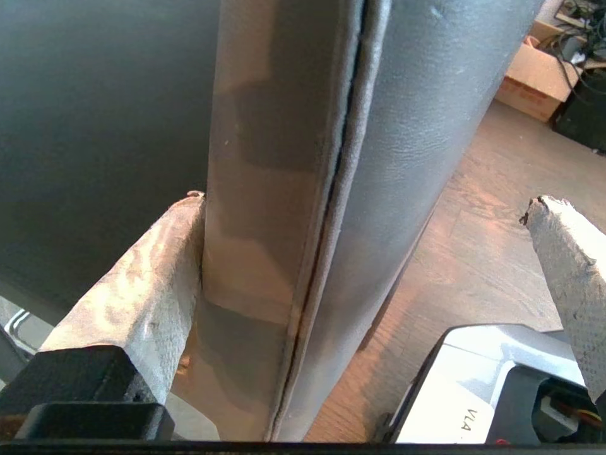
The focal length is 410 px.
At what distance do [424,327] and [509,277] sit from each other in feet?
1.038

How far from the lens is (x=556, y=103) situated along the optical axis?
1.361 metres

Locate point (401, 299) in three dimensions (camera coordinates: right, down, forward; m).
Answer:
(0.228, 0.166, 0.928)

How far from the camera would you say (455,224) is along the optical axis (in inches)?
44.48

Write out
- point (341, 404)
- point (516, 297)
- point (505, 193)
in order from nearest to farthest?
point (341, 404), point (516, 297), point (505, 193)

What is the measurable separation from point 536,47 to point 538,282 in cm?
92.5

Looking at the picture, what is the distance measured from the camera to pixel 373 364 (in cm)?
80.9

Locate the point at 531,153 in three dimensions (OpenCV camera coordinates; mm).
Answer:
(830, -267, 1433)

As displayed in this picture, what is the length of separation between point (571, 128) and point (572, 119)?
0.039 m

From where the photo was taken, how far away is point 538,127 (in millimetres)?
1549

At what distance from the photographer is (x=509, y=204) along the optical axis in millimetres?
1233

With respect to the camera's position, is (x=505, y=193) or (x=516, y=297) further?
(x=505, y=193)

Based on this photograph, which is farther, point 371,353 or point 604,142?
point 604,142

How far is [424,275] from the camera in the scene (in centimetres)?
99.0

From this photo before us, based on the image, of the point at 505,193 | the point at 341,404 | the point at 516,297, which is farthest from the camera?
the point at 505,193

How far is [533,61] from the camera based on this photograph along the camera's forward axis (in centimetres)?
137.3

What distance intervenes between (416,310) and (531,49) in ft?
3.510

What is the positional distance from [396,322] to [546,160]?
0.974 meters

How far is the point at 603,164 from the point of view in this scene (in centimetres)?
146.9

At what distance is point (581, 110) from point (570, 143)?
200mm

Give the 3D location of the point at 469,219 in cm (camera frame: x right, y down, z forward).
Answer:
(48.3, -2.2, 115.7)

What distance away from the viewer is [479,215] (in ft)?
3.848
